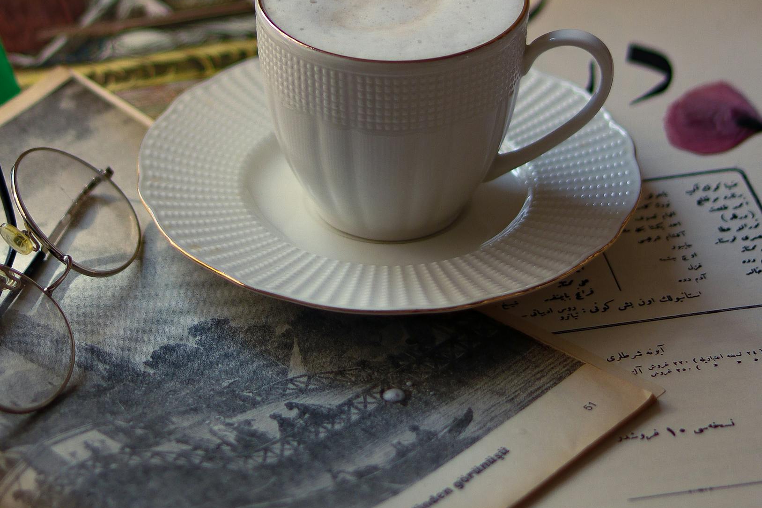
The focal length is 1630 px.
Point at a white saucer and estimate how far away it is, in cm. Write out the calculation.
Location: (359, 275)
Endpoints: (139, 190), (627, 217)
Apparent size = √((627 - 139)² + (217 - 190)²) = 489 px
True size ≈ 15.2 cm
Distance from the camera = focal length · true size / apparent size = 1630 · 15.2 / 489 = 50.7 cm
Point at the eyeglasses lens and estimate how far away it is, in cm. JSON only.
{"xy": [5, 335], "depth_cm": 48.2}
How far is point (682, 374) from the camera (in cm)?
47.9
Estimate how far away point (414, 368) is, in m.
0.480
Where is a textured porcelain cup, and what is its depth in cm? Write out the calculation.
Location: (398, 101)
Endpoints: (264, 72), (595, 111)
Apparent size = √((595 - 264)² + (111 - 72)²) = 333 px
True size ≈ 9.8 cm
Distance from the camera = focal length · true size / apparent size = 1630 · 9.8 / 333 = 48.0 cm
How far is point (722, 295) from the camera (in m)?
0.506
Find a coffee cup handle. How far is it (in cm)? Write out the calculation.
Location: (574, 120)
Endpoints: (495, 178), (595, 36)
Apparent size = √((595 - 495)² + (178 - 36)²) = 174 px
True size ≈ 5.4 cm
Distance from the camera = focal length · true size / apparent size = 1630 · 5.4 / 174 = 50.6 cm
